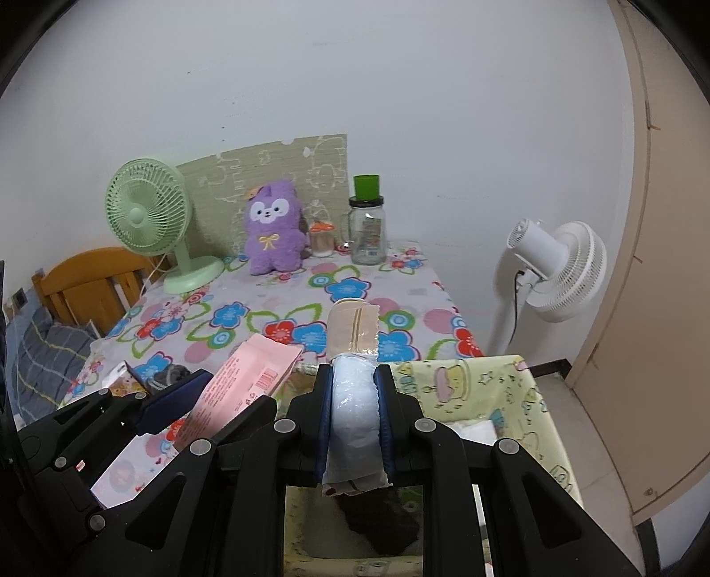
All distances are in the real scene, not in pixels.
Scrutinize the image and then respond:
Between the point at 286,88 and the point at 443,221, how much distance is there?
0.521m

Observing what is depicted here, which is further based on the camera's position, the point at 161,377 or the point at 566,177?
the point at 566,177

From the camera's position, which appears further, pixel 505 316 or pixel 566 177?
pixel 505 316

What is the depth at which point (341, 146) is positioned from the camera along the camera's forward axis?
0.565m

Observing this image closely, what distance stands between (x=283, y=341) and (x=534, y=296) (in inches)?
24.39

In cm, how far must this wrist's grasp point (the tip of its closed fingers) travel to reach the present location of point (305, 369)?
9.0

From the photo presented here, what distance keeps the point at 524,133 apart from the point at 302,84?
0.582 meters

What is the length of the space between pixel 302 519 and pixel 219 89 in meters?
0.794

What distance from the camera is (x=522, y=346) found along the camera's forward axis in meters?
0.948

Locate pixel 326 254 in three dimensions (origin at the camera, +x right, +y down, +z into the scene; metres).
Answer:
(-0.061, -0.117, 0.632)

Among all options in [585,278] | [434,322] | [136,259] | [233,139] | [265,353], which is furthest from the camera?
[136,259]

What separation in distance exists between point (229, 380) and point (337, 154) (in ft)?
1.935

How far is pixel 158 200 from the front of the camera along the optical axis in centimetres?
39.4

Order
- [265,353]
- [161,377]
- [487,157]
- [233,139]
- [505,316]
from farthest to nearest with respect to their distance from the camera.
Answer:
[505,316]
[487,157]
[233,139]
[161,377]
[265,353]

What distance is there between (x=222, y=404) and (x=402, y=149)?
64.1 cm

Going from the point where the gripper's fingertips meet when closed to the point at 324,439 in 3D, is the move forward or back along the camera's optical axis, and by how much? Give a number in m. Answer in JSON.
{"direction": "back", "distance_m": 0.051}

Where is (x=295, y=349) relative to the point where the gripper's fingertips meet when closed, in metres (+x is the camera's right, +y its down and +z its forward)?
(-0.034, -0.010, 0.026)

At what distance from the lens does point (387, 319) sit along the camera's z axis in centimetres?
41.5

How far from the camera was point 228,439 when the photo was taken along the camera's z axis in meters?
0.093

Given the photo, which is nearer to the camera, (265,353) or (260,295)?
(265,353)

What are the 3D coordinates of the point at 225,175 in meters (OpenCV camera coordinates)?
(-0.320, -0.323, 0.580)

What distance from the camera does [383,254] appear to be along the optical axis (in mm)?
569

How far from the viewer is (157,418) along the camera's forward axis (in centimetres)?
10.3

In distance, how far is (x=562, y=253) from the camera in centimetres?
52.1

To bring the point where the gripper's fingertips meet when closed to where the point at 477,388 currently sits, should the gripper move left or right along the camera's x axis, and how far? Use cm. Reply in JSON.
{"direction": "right", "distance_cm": 10.6}

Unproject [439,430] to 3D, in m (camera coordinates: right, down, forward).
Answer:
(0.027, 0.039, 0.075)

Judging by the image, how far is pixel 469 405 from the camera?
0.221 meters
